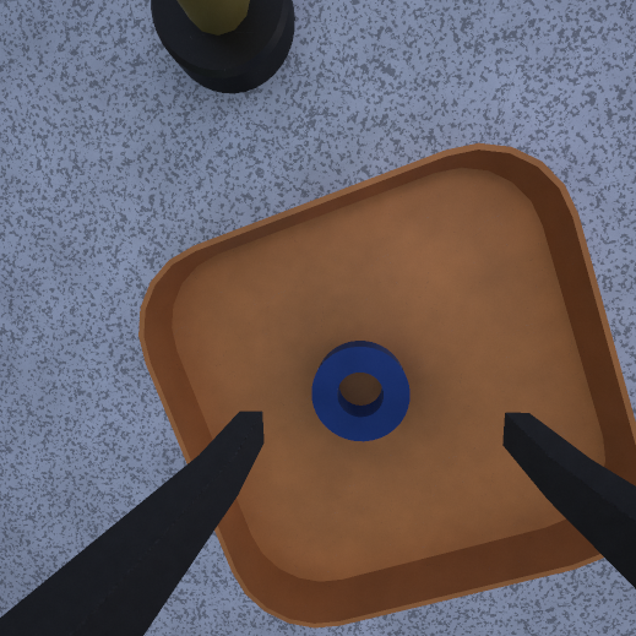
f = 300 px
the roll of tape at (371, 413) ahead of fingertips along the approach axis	97 mm.
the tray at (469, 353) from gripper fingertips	137 mm.
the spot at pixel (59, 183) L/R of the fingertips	Left.
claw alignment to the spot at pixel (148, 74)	156 mm left, 191 mm up.
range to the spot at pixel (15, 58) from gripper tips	354 mm.
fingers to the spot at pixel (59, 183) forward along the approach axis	130 mm.
